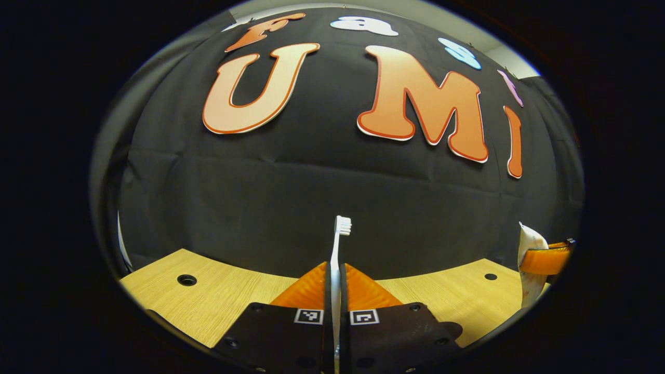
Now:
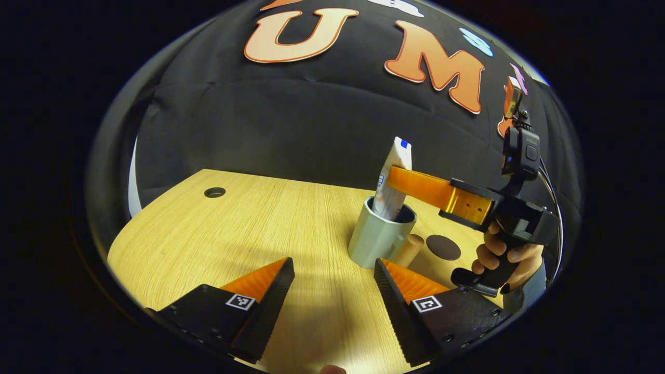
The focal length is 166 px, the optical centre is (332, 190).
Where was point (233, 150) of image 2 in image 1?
[205, 236]
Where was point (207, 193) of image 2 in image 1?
[180, 278]
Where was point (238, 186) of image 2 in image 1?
[210, 277]
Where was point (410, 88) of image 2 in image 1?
[395, 151]
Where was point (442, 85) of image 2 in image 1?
[439, 135]
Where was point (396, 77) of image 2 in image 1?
[375, 138]
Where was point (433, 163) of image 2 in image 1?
[435, 242]
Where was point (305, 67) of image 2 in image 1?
[261, 140]
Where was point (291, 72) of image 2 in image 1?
[247, 148]
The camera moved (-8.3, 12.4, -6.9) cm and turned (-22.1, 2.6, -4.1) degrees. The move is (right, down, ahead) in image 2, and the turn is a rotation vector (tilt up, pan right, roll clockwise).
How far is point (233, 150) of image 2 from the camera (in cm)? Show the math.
In image 1: (205, 236)
Lens distortion: too large to triangulate
Depth ≈ 44.7 cm
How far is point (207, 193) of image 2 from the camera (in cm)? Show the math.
In image 1: (180, 278)
Lens distortion: too large to triangulate
Depth ≈ 34.1 cm
